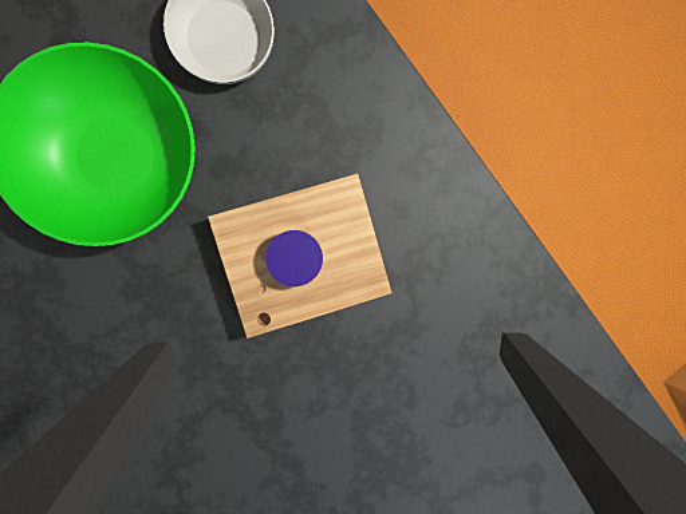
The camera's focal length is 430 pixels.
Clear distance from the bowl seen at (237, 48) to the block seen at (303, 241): 11 centimeters
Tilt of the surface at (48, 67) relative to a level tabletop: 64 deg
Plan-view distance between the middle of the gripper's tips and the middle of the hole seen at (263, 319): 7 centimeters
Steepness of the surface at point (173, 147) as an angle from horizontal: 42 deg
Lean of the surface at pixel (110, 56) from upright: 25 deg
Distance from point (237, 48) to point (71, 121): 17 centimeters
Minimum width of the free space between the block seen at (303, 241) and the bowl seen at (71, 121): 3 centimeters
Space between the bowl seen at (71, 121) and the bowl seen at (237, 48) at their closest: 3 centimeters
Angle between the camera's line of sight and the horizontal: 83 deg
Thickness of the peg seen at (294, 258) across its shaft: 5 centimeters
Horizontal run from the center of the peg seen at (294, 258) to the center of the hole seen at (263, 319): 7 centimeters
